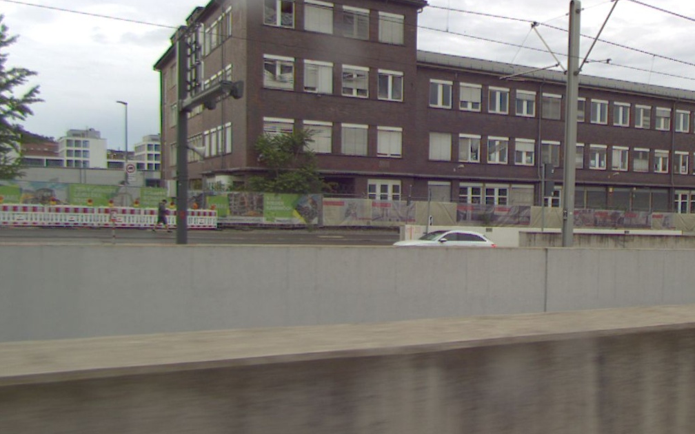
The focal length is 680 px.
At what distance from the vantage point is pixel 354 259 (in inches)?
472

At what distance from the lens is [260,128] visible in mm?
44914

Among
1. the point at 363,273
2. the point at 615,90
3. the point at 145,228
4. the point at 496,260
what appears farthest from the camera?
the point at 615,90

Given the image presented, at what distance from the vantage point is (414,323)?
12.5m

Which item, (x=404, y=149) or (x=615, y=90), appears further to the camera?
(x=615, y=90)

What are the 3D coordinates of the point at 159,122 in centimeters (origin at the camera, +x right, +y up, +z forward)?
(-1999, 981, 7830)

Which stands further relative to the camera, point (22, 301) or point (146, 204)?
point (146, 204)

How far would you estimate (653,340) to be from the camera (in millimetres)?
14825

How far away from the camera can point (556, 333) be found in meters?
13.7

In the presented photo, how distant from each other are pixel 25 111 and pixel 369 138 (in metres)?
21.4

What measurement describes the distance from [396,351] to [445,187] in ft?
131

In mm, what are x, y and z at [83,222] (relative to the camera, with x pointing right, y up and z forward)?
(-13049, -257, 36667)

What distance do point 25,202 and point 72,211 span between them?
202cm

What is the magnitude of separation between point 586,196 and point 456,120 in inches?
567

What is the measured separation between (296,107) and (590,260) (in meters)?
33.7

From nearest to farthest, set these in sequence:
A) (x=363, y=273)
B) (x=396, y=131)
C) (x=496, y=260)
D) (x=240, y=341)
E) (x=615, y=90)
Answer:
(x=240, y=341) < (x=363, y=273) < (x=496, y=260) < (x=396, y=131) < (x=615, y=90)

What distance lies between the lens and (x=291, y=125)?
45385 millimetres

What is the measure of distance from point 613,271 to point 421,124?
36.9 metres

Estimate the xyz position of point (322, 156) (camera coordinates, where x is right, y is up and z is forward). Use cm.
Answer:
(-154, 391, 4646)

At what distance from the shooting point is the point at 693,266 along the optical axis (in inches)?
599

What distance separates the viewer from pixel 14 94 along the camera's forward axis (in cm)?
4555

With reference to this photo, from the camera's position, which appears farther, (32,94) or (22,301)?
(32,94)

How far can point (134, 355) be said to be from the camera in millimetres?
10758
